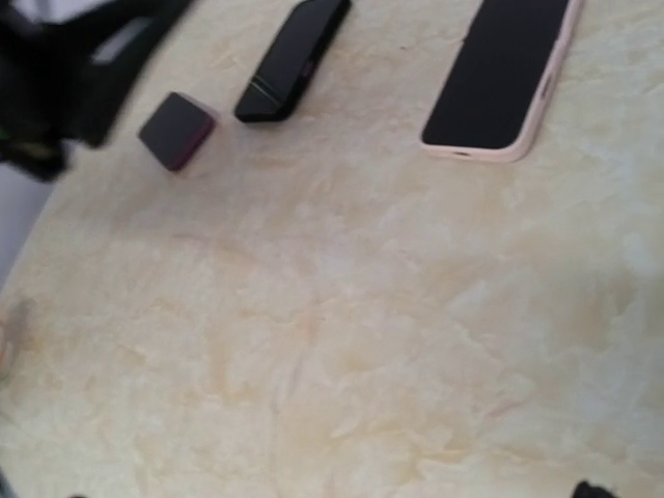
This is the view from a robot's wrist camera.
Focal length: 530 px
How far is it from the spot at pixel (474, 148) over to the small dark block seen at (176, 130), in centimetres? 36.3
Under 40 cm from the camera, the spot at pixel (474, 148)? yes
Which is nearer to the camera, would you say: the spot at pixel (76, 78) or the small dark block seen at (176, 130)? spot at pixel (76, 78)
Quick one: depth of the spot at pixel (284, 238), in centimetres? 38.1
